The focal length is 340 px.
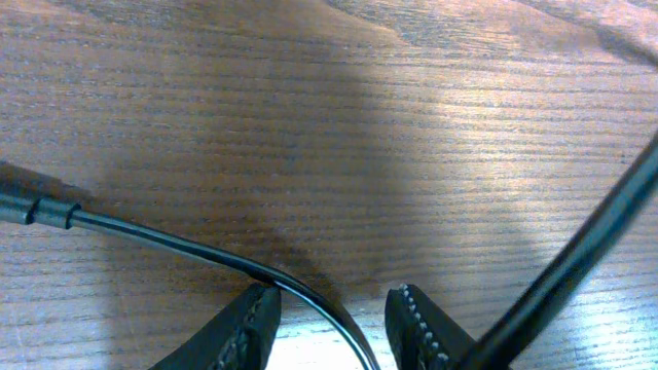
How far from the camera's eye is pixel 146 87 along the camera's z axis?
0.284 ft

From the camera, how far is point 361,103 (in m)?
0.101

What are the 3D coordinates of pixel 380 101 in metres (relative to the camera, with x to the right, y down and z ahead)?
(0.015, -0.026, 0.102)

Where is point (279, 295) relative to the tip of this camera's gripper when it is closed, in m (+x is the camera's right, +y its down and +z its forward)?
(-0.014, -0.002, 0.001)

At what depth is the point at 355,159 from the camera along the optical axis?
10.1 centimetres

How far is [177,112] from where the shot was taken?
8.9 cm

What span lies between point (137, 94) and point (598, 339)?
7.18 inches

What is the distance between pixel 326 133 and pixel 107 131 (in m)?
0.058

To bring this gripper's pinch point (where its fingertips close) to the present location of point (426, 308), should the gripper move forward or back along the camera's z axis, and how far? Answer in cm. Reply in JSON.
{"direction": "back", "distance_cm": 1.9}

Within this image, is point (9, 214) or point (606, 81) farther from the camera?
point (606, 81)

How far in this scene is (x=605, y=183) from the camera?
0.126 meters

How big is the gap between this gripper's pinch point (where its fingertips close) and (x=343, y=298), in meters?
0.009

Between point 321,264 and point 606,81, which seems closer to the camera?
point 321,264

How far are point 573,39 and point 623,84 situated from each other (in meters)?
0.029

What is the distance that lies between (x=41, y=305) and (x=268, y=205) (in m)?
0.062

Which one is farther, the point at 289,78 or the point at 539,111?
the point at 539,111

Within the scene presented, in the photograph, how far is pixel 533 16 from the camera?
0.373 ft

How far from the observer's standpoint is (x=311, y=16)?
0.096 m

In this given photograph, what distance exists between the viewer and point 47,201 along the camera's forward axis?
0.268 feet

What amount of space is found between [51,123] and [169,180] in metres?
0.030

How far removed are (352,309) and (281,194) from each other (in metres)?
0.042

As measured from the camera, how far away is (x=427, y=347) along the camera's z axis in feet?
0.219

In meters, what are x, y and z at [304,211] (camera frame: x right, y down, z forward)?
(-0.008, 0.008, 0.098)

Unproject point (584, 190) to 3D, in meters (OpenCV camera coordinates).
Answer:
(0.094, 0.002, 0.124)

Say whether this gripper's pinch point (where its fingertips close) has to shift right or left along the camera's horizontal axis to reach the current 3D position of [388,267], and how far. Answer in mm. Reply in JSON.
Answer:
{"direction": "right", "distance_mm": 19}
